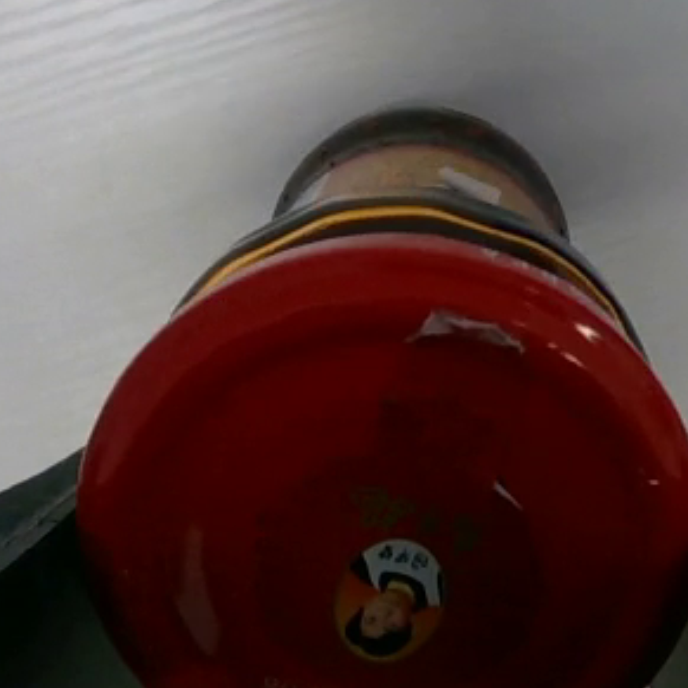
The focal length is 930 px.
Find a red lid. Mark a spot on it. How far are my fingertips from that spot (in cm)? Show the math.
Where the fingertips would meet: at (409, 425), depth ≈ 14.9 cm
Red lid: at (393, 507), depth ≈ 9.3 cm
Forward = object depth - fingertip depth = 9.3 - 14.9 = -5.6 cm
Right of the fingertips ≈ 0.0 cm
Down from the fingertips ≈ 0.2 cm
Distance = √(forward² + right² + down²) = √((-5.6)² + 0.0² + 0.2²) = 5.6 cm
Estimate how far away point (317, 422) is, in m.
0.090
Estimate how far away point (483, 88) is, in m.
0.213
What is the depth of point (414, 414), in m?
0.090
